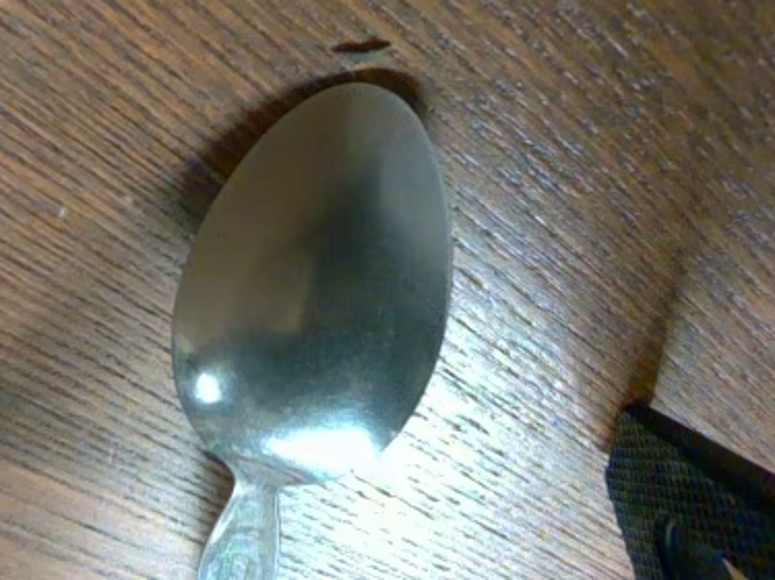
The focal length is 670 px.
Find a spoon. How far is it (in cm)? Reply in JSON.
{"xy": [317, 279], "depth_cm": 6.6}
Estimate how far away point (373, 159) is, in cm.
6.6
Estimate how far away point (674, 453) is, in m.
0.080
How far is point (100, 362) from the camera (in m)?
0.090
